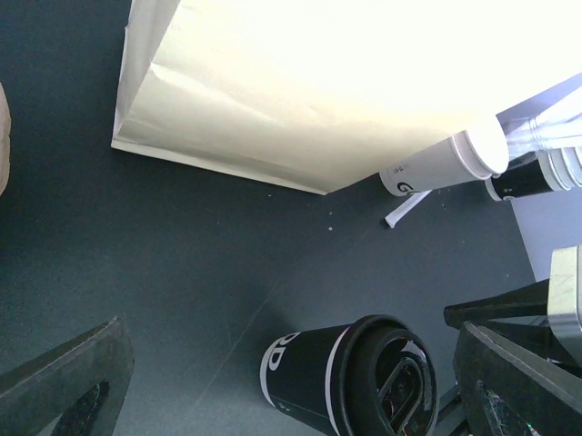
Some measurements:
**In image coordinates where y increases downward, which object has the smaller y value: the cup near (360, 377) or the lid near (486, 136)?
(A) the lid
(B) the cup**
A

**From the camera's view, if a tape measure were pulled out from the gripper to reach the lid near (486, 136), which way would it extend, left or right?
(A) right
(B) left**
A

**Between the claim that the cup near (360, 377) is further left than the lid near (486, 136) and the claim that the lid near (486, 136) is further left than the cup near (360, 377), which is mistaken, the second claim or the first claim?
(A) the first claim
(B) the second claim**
B

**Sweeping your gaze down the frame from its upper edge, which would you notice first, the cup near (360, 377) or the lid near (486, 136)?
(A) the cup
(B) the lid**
B

